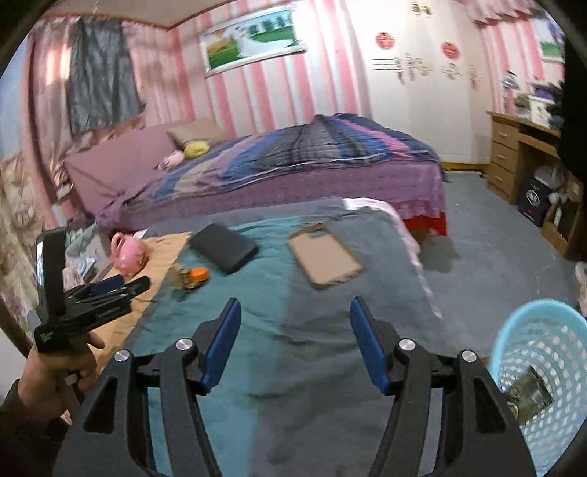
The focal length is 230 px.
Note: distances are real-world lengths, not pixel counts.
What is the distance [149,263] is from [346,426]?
1.555ft

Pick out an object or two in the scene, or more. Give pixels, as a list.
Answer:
- wooden desk (520, 154)
- light blue trash basket (542, 371)

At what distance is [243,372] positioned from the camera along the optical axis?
0.207 meters

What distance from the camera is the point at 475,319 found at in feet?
2.055

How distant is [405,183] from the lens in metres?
0.823

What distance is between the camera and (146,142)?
178.7 cm

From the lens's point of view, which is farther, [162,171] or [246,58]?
[246,58]

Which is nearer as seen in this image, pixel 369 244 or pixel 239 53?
pixel 369 244

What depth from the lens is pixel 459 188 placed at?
156.9 centimetres

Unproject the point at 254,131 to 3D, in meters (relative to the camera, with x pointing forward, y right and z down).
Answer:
(2.619, -0.501, -1.404)

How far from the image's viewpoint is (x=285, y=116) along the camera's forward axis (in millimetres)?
2478

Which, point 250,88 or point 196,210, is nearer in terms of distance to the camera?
point 196,210

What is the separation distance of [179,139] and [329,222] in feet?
8.106

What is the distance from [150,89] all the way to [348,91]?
237.5cm

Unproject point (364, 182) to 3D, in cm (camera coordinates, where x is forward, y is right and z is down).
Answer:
(85.6, 28.1, -23.3)

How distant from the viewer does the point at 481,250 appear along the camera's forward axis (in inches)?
36.01

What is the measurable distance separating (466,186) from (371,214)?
1922 millimetres

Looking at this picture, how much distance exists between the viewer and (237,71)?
217.2 centimetres
